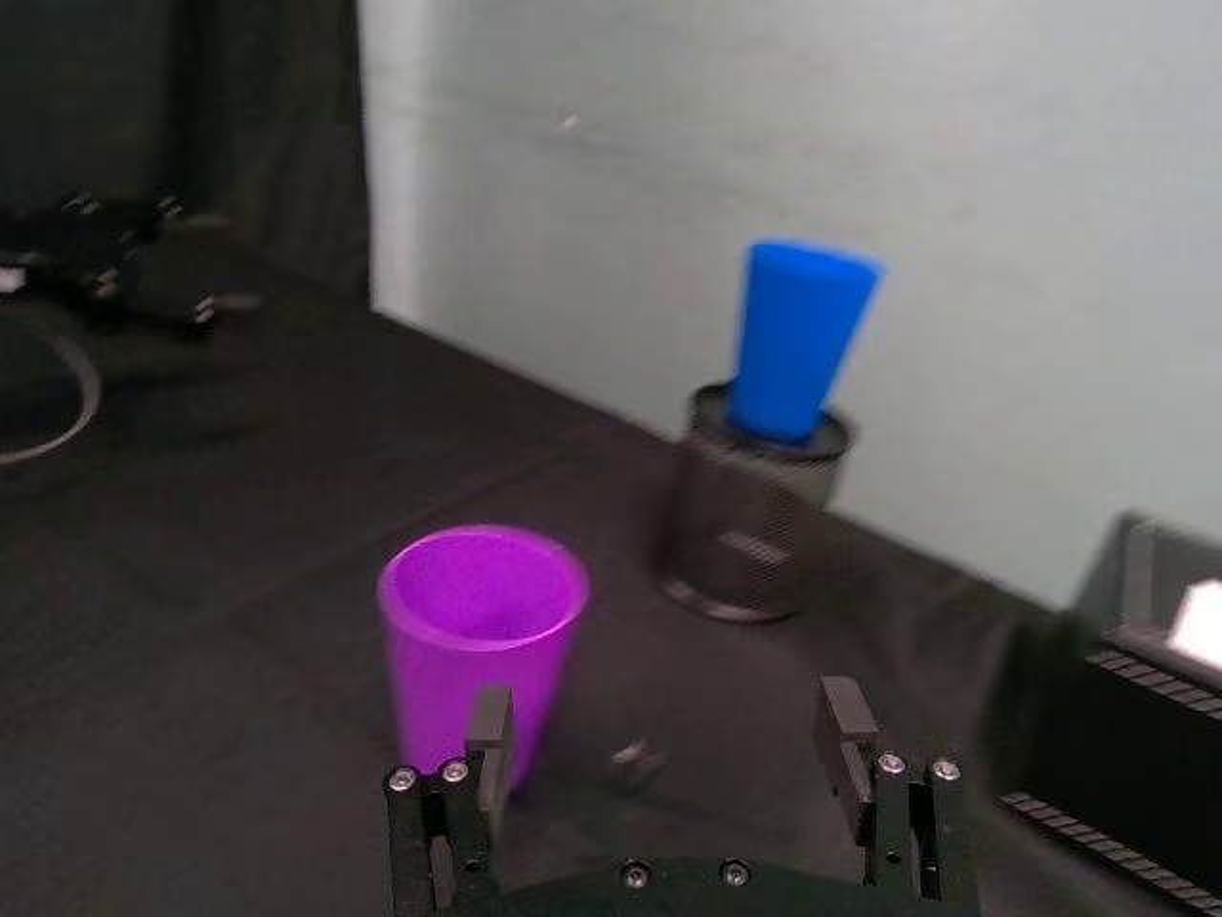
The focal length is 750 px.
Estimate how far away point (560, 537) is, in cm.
42.6
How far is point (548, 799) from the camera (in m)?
0.27
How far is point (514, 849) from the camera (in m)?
0.25
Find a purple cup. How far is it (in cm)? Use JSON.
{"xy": [482, 602], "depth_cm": 27.4}
